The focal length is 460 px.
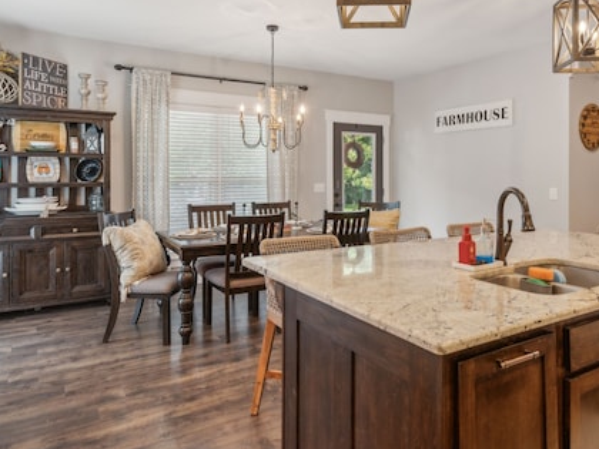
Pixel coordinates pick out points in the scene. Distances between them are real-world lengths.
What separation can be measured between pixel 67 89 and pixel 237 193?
6.97 ft

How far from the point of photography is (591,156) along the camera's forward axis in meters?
4.73

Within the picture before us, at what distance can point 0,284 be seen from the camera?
432cm

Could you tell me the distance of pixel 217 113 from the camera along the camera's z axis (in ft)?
18.4

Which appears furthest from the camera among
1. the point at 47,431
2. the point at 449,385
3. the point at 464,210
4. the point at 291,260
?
the point at 464,210

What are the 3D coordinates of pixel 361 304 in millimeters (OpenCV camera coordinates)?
(189, 237, 1396)

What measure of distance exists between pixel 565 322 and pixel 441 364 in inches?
20.9

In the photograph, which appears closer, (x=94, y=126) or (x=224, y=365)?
(x=224, y=365)

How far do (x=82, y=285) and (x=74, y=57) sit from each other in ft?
7.65

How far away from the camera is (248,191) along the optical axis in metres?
5.90

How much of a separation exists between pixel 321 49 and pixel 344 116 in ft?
4.77

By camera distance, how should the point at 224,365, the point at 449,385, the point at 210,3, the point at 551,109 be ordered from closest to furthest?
the point at 449,385 → the point at 224,365 → the point at 210,3 → the point at 551,109

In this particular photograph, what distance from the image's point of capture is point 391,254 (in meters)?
2.27

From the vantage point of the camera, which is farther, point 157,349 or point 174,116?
point 174,116

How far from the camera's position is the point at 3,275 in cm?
432

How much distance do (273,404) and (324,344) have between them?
1.25 m

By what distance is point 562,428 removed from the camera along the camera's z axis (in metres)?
1.40

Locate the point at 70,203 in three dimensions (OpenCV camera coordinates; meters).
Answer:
(-2.31, -0.23, 4.89)

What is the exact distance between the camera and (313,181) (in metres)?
6.28

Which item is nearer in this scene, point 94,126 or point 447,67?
point 94,126

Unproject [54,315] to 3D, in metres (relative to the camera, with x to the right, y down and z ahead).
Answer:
(-2.22, 0.82, 4.48)

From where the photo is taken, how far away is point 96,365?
3297 mm

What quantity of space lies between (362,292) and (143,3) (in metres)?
3.47
